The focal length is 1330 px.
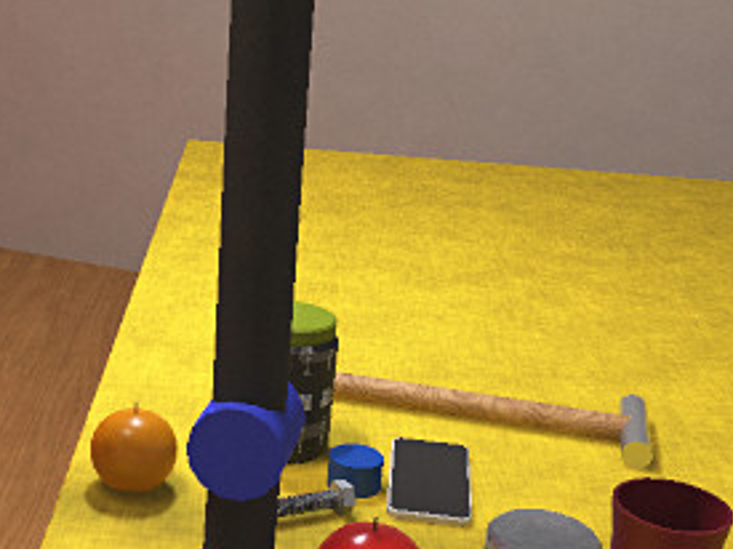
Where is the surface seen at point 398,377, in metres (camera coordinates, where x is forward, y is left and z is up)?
(1.350, -0.031, -0.105)

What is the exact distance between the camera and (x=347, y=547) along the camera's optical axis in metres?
0.88

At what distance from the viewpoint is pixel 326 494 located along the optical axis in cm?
105.0

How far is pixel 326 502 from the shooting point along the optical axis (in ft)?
3.44

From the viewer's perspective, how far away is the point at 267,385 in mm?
829

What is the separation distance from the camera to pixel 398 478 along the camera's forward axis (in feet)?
3.66

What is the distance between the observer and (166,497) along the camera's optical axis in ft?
3.46

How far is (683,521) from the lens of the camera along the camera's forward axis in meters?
0.97

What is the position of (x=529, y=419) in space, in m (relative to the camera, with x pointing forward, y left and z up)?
(1.250, -0.149, -0.137)

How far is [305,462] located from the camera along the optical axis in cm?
114.1

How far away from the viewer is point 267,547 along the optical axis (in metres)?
0.87
